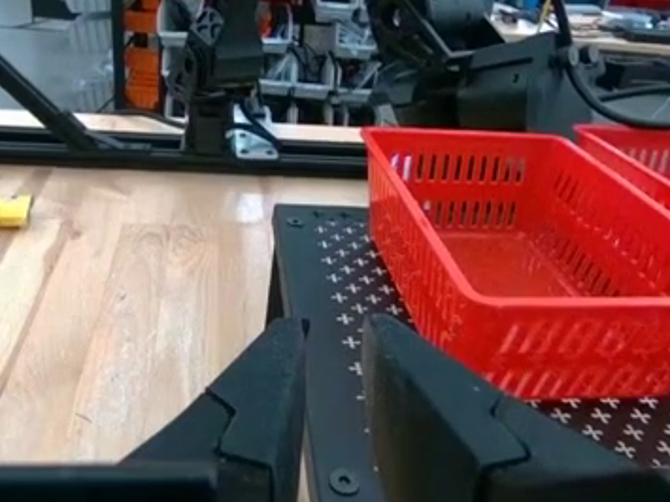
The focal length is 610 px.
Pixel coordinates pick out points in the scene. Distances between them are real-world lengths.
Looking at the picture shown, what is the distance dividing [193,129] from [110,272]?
0.245 metres

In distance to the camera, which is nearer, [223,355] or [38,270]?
[223,355]

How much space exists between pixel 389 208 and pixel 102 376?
242 mm

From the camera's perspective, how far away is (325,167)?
0.731 meters

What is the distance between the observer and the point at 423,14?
16.43 inches

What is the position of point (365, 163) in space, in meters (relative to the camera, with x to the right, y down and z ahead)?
(0.034, -0.105, 0.741)

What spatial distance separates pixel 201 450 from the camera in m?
0.060

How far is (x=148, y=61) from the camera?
2.663 m

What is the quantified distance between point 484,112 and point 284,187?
1.067ft

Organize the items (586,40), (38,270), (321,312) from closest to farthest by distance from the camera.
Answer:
(321,312), (38,270), (586,40)

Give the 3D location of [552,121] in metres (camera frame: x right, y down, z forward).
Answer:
(0.134, -0.081, 0.397)

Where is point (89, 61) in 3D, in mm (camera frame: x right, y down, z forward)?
(-1147, -886, 2727)

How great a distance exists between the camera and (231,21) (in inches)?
23.88

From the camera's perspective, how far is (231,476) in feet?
0.123

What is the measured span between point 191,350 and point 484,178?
0.784 ft

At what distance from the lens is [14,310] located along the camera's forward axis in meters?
0.448

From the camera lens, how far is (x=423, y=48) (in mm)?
418

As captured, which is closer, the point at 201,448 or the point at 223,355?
the point at 201,448

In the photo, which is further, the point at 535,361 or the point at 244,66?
the point at 244,66

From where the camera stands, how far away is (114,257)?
0.529 m

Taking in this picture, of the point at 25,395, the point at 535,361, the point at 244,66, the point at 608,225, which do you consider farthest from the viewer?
the point at 244,66

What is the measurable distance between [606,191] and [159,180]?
19.73 inches

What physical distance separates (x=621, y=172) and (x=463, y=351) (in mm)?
156
